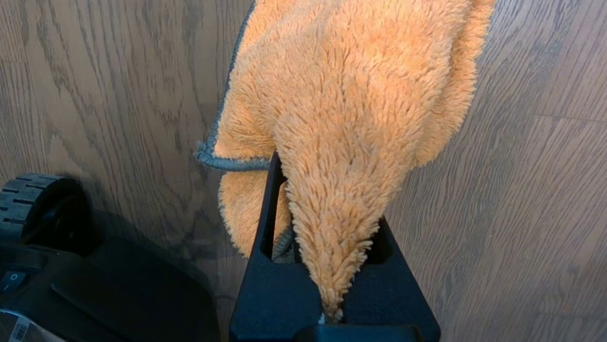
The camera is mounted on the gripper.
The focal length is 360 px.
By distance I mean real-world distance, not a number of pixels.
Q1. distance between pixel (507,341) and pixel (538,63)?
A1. It comes to 46.4 cm.

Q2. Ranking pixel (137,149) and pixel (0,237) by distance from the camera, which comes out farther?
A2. Pixel (137,149), it's more distant.

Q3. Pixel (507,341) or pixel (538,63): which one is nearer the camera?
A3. Pixel (538,63) is nearer the lens.

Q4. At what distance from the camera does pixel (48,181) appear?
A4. Close to 43.9 cm.

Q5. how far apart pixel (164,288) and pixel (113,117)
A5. The distance is about 24.3 cm.

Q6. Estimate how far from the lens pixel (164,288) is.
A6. Close to 48.0 cm.

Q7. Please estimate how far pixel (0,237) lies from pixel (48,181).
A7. Roughly 8.3 cm in a straight line.

